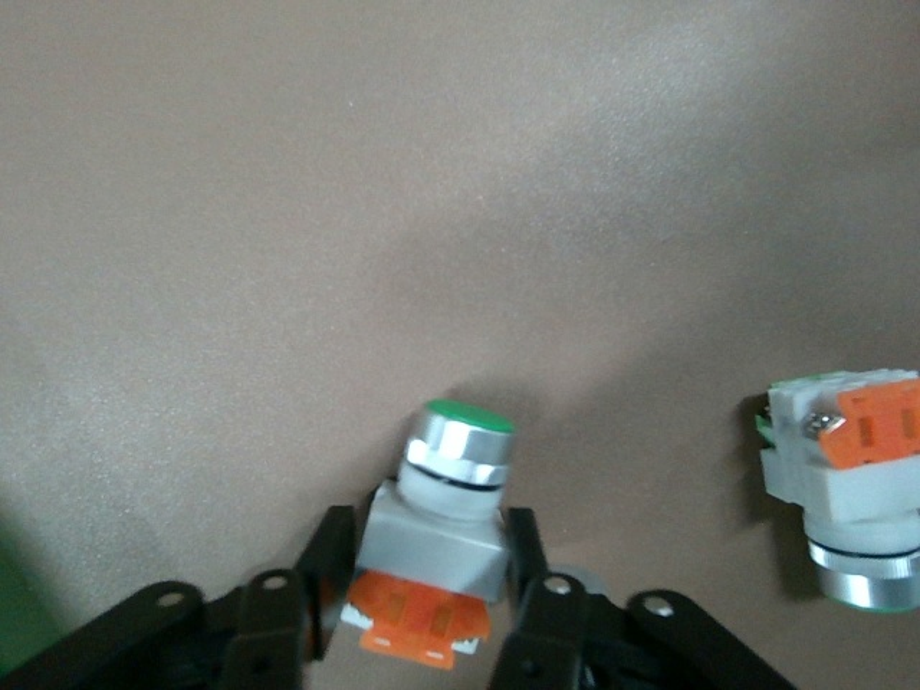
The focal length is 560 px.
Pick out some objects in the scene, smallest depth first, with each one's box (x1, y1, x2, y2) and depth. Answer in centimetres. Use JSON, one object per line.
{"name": "green object", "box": [427, 400, 515, 434], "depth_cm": 14.6}
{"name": "green object", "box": [755, 415, 775, 447], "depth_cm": 16.7}

